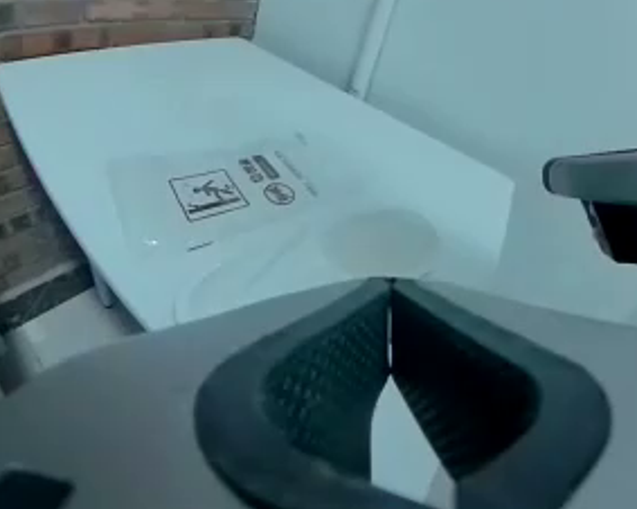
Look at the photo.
Checking: how far is the surface at column 489, row 55 from my camera right now?
Options: 22 inches | 43 inches | 5 inches | 11 inches
22 inches

the camera and the bag at column 237, row 190 less than 12 inches apart?
Options: No | Yes
No

Give me the depth of the surface at column 563, row 77.
Options: 19 inches | 91 inches | 42 inches | 198 inches
19 inches

What's the as-the-crow-flies distance from the bag at column 237, row 190 to the surface at column 489, row 55?
Options: 36 inches | 22 inches | 14 inches
22 inches

